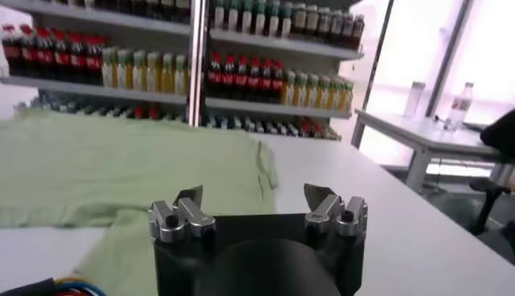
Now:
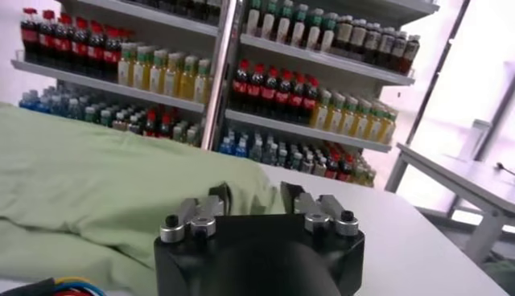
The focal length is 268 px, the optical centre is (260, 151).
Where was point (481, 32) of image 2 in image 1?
out of view
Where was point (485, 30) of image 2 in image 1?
out of view
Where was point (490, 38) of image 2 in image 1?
out of view
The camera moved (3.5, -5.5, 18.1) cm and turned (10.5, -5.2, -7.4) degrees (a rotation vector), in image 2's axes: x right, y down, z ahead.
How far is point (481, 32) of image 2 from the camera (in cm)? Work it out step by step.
In image 1: out of view, so can't triangulate
Estimated depth ≈ 181.8 cm
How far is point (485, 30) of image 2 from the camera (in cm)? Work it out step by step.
In image 1: out of view, so can't triangulate
Estimated depth ≈ 181.3 cm
